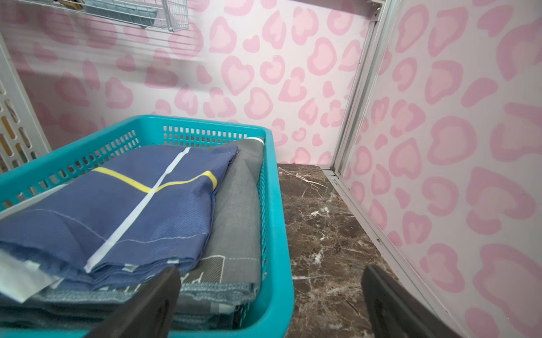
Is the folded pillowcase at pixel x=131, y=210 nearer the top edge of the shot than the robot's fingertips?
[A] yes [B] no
A
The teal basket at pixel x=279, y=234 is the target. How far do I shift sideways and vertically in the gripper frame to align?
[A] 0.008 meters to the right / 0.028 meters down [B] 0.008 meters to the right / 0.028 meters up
A
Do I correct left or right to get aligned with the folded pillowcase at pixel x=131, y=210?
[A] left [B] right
A
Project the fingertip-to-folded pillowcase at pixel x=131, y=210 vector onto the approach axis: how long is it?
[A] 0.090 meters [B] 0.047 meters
A
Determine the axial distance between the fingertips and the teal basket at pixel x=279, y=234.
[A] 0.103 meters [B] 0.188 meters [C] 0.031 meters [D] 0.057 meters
D
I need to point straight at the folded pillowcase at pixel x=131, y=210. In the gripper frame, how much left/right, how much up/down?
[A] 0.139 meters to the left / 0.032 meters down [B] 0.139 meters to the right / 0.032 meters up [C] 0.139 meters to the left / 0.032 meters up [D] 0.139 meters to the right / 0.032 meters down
A
